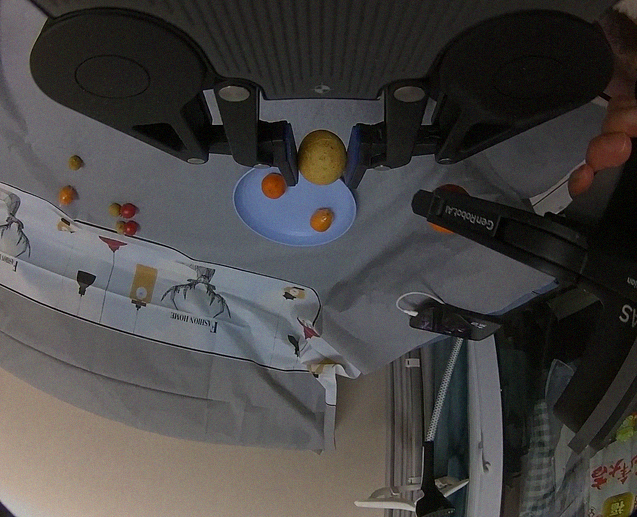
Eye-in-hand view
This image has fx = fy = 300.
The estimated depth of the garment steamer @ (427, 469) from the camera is 24.9 inches.
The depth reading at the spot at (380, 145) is 3.7 inches.
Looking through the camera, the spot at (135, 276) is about 25.7 inches away.
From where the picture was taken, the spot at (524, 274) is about 12.9 inches away.
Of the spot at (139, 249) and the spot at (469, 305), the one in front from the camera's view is the spot at (469, 305).
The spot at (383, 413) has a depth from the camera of 40.6 inches.
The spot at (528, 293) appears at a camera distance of 14.0 inches.
